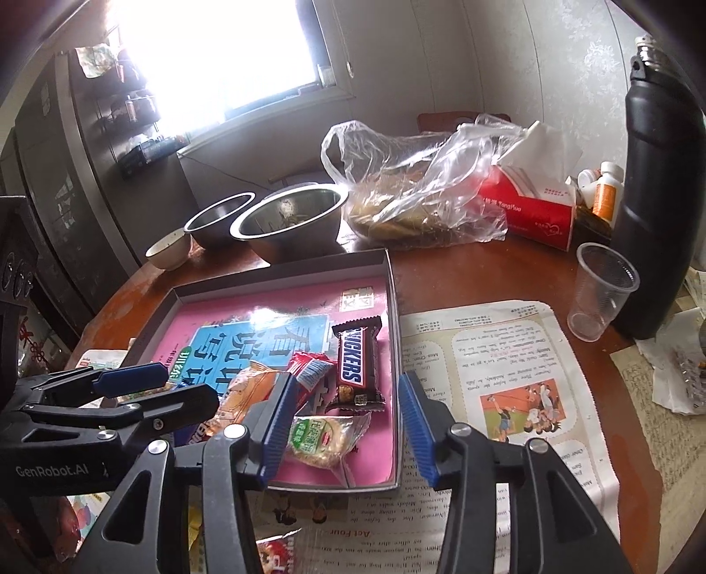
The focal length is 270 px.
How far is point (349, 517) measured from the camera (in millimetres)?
134

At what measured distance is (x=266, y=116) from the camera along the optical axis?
0.969 metres

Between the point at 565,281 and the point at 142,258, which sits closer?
the point at 565,281

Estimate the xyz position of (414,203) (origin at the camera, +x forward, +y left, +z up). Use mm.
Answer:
(241, -61, 100)

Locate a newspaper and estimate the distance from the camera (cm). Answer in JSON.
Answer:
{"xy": [507, 375], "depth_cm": 18.0}

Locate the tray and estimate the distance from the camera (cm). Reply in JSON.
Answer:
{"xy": [282, 273], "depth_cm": 30.3}

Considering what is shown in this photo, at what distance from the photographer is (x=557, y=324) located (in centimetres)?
19.5

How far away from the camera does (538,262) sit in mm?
271

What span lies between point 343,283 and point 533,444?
25.0 centimetres

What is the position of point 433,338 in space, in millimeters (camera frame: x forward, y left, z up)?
(225, -72, -25)

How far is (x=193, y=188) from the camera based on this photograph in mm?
1143

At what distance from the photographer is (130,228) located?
2.437ft

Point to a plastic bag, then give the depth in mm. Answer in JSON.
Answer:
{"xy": [419, 185], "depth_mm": 231}

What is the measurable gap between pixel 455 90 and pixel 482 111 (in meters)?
0.176

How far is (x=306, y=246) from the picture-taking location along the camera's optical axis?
0.327 meters

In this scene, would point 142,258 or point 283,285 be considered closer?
point 283,285

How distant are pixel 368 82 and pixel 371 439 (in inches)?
51.26

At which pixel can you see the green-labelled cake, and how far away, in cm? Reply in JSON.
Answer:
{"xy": [322, 437], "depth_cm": 14.7}

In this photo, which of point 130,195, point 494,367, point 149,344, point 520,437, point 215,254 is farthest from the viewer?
point 130,195

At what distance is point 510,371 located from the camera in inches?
7.13

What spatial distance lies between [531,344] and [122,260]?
1123mm
